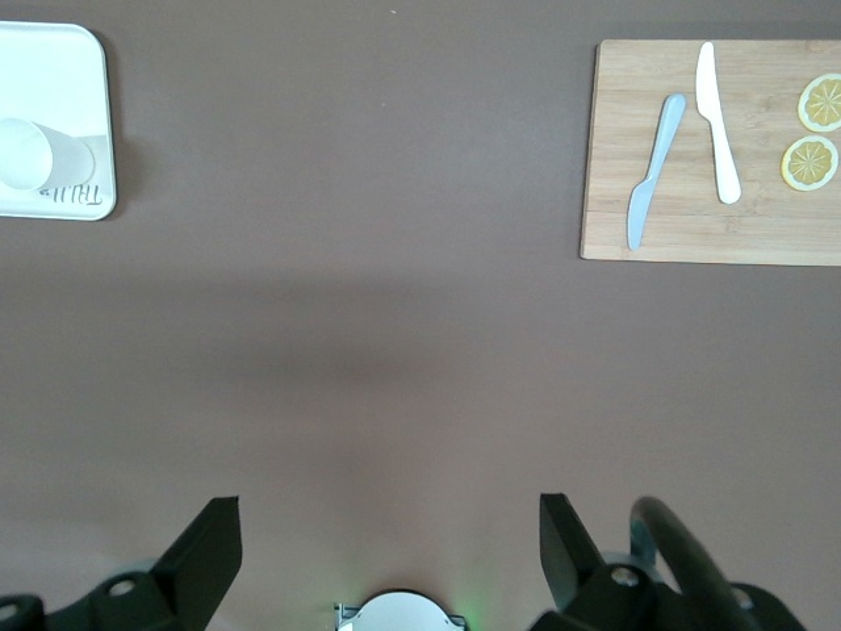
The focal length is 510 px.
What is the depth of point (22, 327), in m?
0.667
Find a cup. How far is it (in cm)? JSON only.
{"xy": [40, 157], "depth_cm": 57.9}
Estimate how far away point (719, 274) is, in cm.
60.3
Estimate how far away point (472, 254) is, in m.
0.615
